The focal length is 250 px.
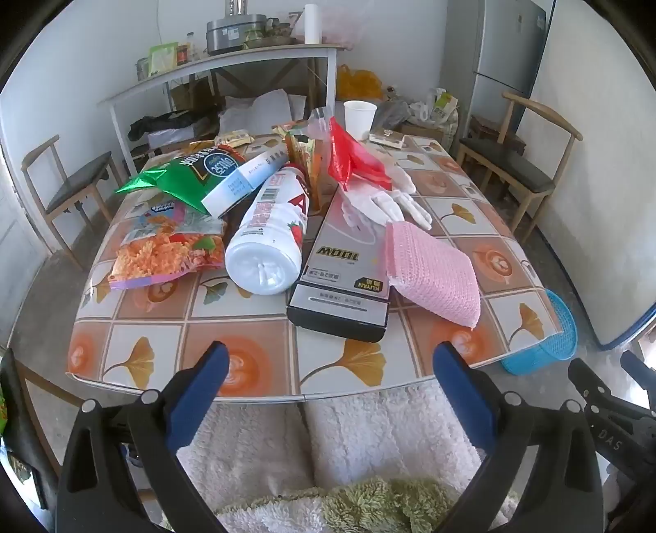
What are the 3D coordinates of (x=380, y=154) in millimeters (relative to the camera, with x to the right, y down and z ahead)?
(89, -209, 391)

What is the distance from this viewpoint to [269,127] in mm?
1285

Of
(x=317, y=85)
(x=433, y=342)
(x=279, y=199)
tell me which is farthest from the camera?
(x=317, y=85)

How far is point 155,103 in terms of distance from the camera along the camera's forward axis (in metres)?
1.12

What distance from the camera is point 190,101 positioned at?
1.28 meters

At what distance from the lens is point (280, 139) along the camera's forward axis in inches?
20.28

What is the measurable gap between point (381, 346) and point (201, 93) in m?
2.13

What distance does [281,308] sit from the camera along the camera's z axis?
0.22 meters

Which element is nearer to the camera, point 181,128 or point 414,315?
point 414,315

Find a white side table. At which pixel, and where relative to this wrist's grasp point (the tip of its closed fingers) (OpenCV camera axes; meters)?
[331, 76], offset (0.013, -0.789, 0.604)

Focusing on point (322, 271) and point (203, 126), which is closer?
point (322, 271)

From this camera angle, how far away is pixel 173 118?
94.3 cm

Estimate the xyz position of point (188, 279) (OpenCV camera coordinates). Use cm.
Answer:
(-15.1, 0.3, 24.2)

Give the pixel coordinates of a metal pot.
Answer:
(235,32)

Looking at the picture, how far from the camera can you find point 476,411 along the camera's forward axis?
6.4cm

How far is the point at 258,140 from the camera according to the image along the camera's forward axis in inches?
20.24

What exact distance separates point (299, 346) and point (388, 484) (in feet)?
0.45

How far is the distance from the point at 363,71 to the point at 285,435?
2.07 meters

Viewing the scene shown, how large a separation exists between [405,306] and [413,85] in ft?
7.43
